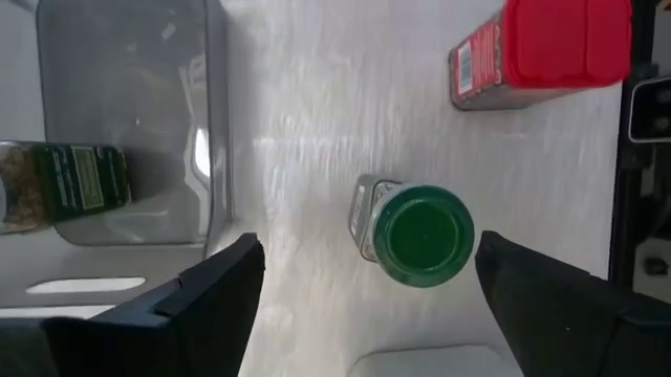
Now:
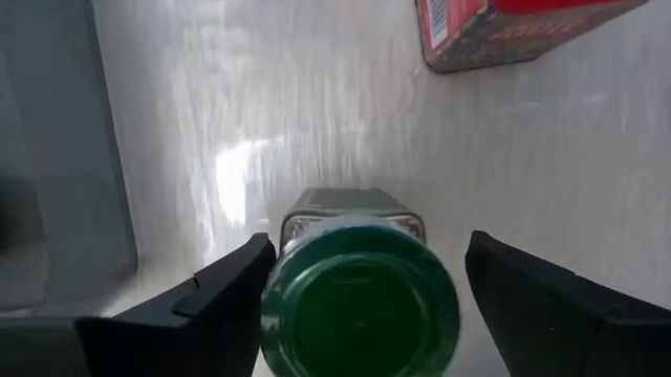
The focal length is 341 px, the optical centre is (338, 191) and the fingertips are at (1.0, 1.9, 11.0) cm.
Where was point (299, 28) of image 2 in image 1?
[366, 67]
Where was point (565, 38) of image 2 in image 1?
[544, 99]
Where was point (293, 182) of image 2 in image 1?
[350, 171]
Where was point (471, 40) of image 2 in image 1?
[487, 95]
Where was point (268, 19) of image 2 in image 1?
[345, 57]
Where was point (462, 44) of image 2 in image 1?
[481, 96]
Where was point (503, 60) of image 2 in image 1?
[504, 107]
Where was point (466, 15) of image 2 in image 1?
[486, 81]
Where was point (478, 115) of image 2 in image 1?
[484, 140]
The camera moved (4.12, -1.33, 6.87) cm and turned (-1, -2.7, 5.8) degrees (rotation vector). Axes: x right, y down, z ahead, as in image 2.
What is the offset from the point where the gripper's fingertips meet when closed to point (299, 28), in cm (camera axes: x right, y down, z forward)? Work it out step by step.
Same point in image 1: (366, 67)
Lens distortion: small
Corrected for the turn = (366, 67) rotated by (1, 2.7, -5.8) degrees = (369, 57)
Shift in x = 369 − 299 = 70 px
Pixels from centre = 369 − 338 = 31 px
Depth = (focal length × move right − pixels from centre × move ahead) / shift = (341 × 4.12 − 31 × 6.87) / 70 = (1404.92 − 212.97) / 70 = 1191.95 / 70 = 17.0 cm
Right of the camera = (x − centre x) × depth / focal length = (299 − 338) × 17.0 / 341 = -1.9 cm
Down from the camera = (y − centre y) × depth / focal length = (28 − 191) × 17.0 / 341 = -8.1 cm
Offset = (right, down, depth) − fingertips = (-1.9, -8.1, 17.0) − (1.0, 1.9, 11.0) = (-2.9, -10.0, 6.0) cm
Between the fingers? no
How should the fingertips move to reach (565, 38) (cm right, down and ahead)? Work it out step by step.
Same point in image 1: (544, 99)
Lens distortion: small
Corrected for the turn = (544, 99) rotated by (1, 2.7, -5.8) degrees = (557, 68)
Shift in y = 68 − 38 = 30 px
Pixels from centre = 68 − 191 = -123 px
Depth = (focal length × move down − pixels from centre × move ahead) / shift = (341 × (-1.33) − (-123) × 6.87) / 30 = (-453.53 − (-845.01)) / 30 = 391.48 / 30 = 13.0 cm
Right of the camera ≈ 8.8 cm
Down from the camera ≈ -6.0 cm
Offset = (right, down, depth) − fingertips = (8.8, -6.0, 13.0) − (1.0, 1.9, 11.0) = (7.8, -7.9, 2.0) cm
Between the fingers? no
